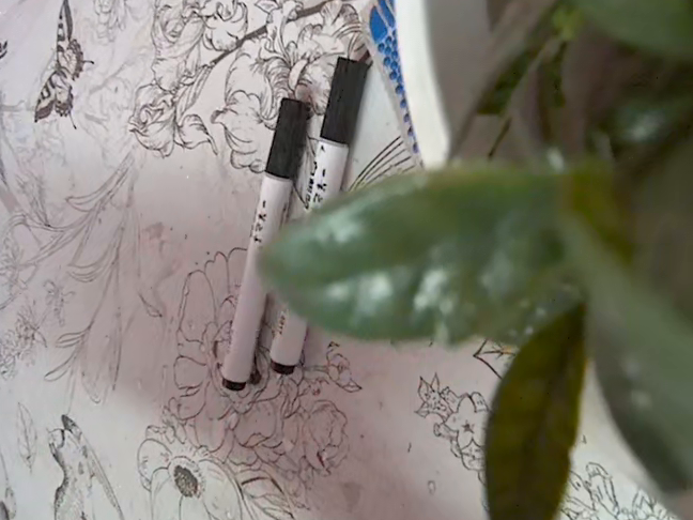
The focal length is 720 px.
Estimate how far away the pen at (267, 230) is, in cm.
32.4
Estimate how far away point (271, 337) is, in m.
0.355
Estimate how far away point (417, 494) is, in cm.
29.2
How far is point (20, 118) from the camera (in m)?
0.553
